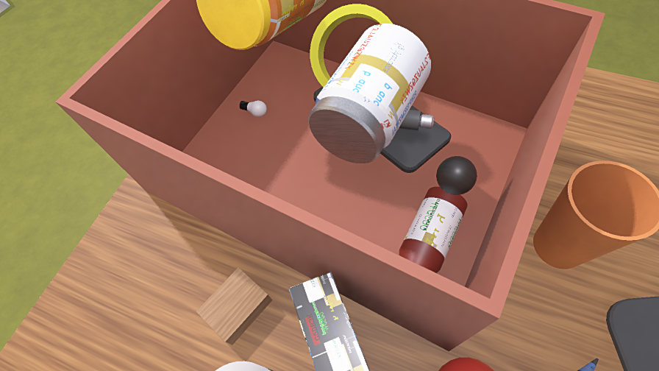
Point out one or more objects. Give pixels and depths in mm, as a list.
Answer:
- block [234,306]: 409 mm
- bottle [433,229]: 408 mm
- ball [456,175]: 395 mm
- jar [370,93]: 314 mm

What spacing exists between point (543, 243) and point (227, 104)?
0.43 m

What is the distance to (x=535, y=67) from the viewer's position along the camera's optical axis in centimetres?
43.4

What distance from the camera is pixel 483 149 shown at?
19.72 inches

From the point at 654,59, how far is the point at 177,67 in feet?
5.16

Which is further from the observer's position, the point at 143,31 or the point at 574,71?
the point at 143,31

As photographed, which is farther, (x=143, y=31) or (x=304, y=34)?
(x=304, y=34)

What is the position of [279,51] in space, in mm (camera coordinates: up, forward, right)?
(200, 608, -74)

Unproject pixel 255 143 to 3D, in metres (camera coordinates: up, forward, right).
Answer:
(0.054, 0.530, -0.097)

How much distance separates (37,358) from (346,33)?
0.51m

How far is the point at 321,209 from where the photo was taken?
478mm

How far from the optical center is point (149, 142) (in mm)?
334

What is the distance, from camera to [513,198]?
350mm

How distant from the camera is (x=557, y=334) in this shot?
0.40m

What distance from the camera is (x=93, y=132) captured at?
0.39m

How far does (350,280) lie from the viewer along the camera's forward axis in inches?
14.21

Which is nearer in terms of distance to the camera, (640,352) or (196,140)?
(640,352)

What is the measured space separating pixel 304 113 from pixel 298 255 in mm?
233
